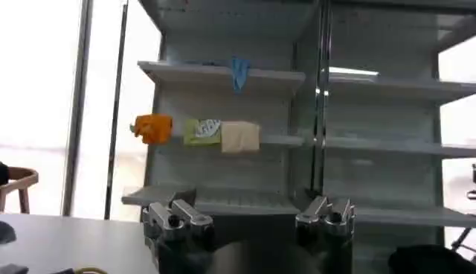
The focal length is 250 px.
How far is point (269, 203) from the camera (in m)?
1.301
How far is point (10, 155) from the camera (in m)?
1.898
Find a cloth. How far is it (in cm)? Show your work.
Position in the image: (240, 132)
Edges: (222, 137), (259, 137)
Span in the image = 259 - 222 = 37 px
True span ~ 18.6 cm
Depth = focal length * true span / span in the image = 250 * 18.6 / 37 = 125.7 cm
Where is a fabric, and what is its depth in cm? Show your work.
Position in the image: (202, 133)
Edges: (184, 132), (220, 132)
Span in the image = 220 - 184 = 36 px
True span ~ 17.9 cm
Depth = focal length * true span / span in the image = 250 * 17.9 / 36 = 124.3 cm
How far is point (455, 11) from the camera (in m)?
1.275
